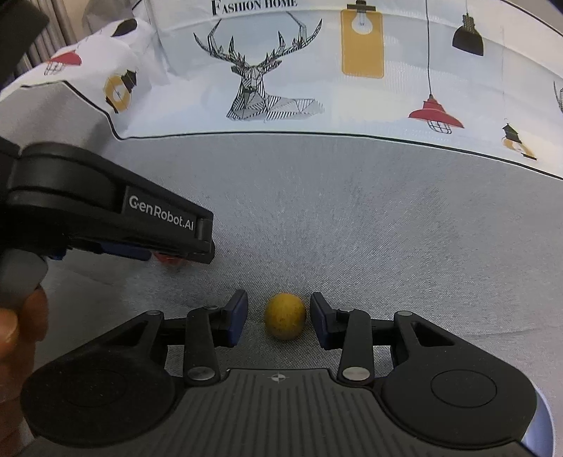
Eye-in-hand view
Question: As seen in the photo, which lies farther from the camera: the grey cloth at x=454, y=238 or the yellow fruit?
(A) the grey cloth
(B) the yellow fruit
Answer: (A)

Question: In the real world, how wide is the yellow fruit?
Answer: 2.4 cm

